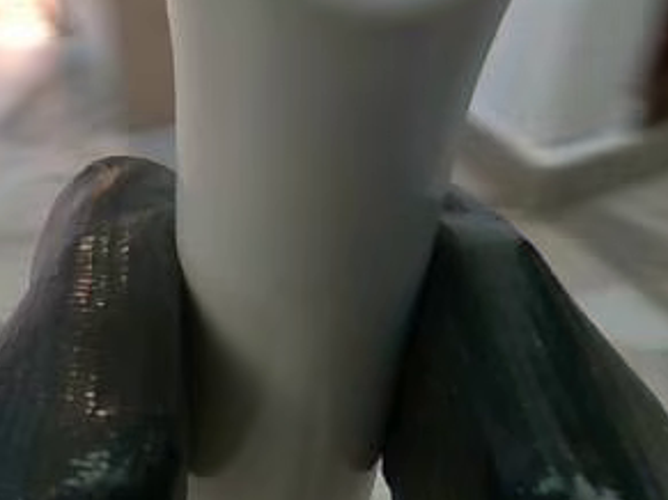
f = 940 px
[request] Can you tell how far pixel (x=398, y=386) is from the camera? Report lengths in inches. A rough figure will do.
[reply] 3 inches
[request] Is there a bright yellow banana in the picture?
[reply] No, there isn't.
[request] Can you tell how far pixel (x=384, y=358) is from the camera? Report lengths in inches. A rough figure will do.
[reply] 3 inches
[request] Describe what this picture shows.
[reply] A close-up view shows two dark, shiny gripper fingers on either side of a smooth, pale grey object, with a blurry, light-coloured background.
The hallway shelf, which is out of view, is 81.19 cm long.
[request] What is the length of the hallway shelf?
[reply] The hallway shelf is 81.19 cm long.
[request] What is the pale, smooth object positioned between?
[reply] It is between the two dark gripper fingers.
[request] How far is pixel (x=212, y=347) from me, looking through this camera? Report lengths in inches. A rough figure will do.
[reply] 3 inches
